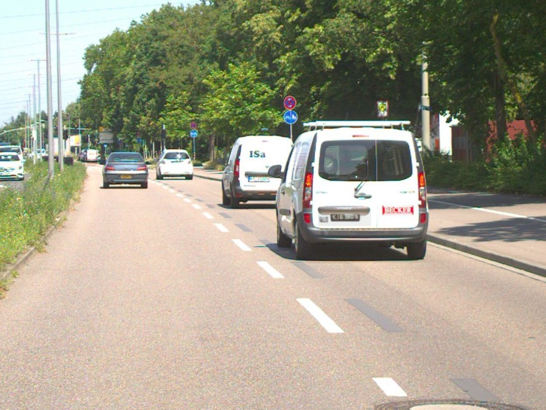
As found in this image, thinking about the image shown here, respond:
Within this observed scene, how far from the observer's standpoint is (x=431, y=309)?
1671cm

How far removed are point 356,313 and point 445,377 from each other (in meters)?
4.34

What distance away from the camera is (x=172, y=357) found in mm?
12896

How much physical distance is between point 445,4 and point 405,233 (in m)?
26.6

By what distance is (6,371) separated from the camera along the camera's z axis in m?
12.0

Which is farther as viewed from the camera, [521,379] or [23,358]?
[23,358]

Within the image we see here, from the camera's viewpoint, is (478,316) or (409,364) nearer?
(409,364)

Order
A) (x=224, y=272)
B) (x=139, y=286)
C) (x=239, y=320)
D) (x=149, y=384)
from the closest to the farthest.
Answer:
1. (x=149, y=384)
2. (x=239, y=320)
3. (x=139, y=286)
4. (x=224, y=272)

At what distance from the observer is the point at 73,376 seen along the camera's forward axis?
11.7 metres

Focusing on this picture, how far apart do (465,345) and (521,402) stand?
3.09 meters

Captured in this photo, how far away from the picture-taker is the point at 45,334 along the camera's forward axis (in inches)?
570

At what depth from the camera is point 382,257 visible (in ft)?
81.9

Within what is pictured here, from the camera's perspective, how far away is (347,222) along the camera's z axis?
75.0 ft

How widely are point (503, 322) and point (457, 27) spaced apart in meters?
34.3

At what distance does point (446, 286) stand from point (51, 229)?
1034cm

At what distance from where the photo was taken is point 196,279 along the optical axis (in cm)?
2028

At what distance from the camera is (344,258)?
81.1 feet

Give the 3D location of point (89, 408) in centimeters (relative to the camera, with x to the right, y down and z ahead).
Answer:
(-108, 118, 1040)

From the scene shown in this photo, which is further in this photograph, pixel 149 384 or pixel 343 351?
pixel 343 351

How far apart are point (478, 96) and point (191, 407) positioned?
44.3m

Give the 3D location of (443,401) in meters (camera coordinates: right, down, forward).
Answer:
(1.02, 1.17, 10.78)

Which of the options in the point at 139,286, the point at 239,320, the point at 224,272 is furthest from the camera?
the point at 224,272

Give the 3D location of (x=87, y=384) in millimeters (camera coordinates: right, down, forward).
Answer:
(-1191, 1142, 11397)
